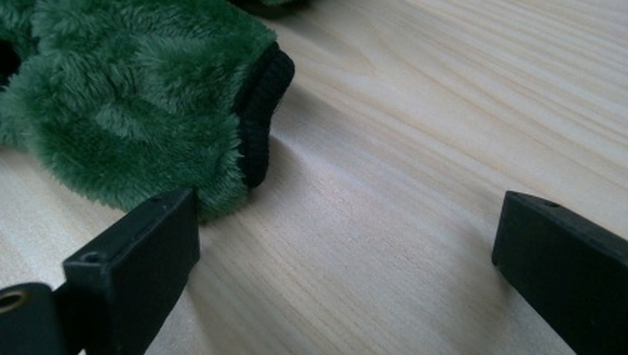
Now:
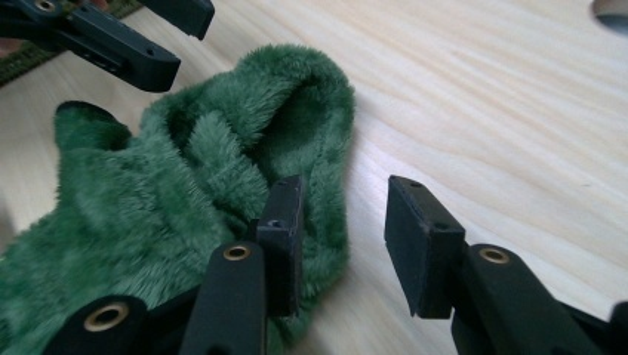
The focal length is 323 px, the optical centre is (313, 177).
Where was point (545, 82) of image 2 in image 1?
out of view
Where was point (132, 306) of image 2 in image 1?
on the gripper
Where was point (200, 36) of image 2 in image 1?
out of view
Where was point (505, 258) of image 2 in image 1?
on the gripper
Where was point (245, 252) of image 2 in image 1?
on the gripper
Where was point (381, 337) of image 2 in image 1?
[391, 21]
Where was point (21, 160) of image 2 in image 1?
out of view
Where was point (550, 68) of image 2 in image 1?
out of view
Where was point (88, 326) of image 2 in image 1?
on the gripper
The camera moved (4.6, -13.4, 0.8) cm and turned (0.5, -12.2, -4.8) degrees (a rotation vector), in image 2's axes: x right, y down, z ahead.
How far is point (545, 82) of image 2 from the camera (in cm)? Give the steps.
Match in image 1: out of view, so can't triangulate
Depth ≈ 18.0 cm
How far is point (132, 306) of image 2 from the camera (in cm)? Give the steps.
Match in image 1: it moves with the camera, so can't triangulate
Depth ≈ 5.9 cm
